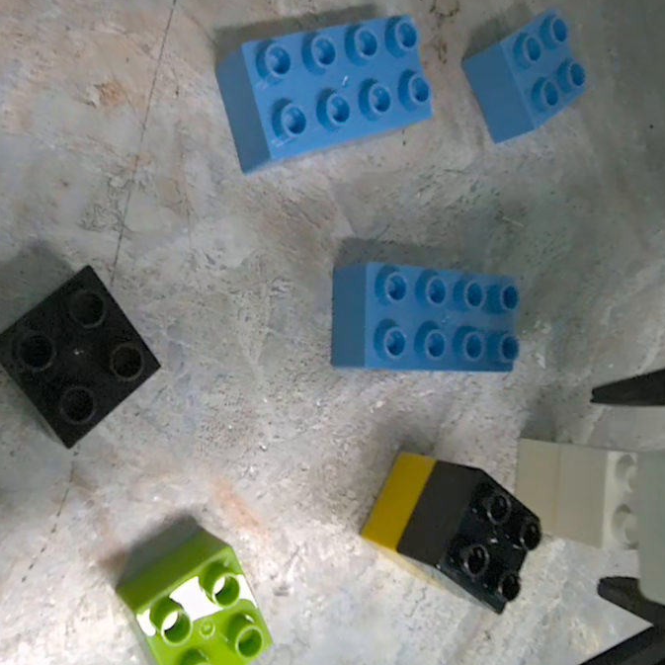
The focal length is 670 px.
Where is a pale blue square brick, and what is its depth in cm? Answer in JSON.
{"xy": [526, 74], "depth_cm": 23.8}
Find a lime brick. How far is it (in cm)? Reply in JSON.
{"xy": [197, 628], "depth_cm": 18.1}
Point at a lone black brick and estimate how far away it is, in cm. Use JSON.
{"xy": [71, 353], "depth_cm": 16.7}
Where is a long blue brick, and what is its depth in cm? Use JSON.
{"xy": [325, 91], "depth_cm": 20.0}
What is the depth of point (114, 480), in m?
0.19
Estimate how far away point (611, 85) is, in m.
0.29
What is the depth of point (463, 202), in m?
0.25
